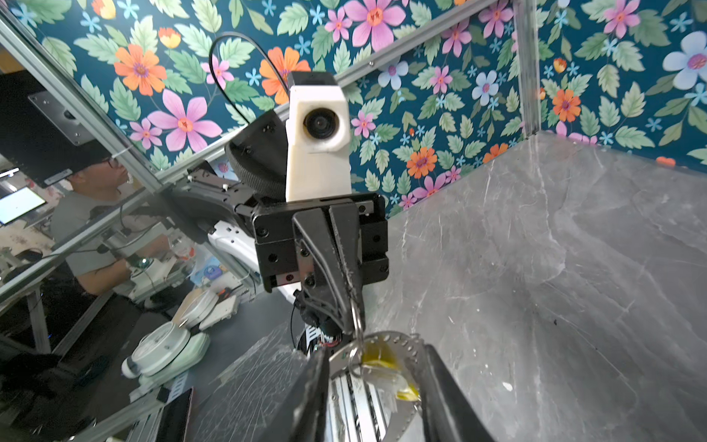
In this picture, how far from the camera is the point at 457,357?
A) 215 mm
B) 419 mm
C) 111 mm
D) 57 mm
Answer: B
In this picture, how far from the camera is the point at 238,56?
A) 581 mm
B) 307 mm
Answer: A
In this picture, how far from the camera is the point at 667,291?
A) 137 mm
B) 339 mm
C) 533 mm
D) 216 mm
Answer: B
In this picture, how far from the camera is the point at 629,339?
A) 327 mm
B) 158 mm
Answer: A
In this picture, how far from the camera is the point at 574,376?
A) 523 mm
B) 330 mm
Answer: B
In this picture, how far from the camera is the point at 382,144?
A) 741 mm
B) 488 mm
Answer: A
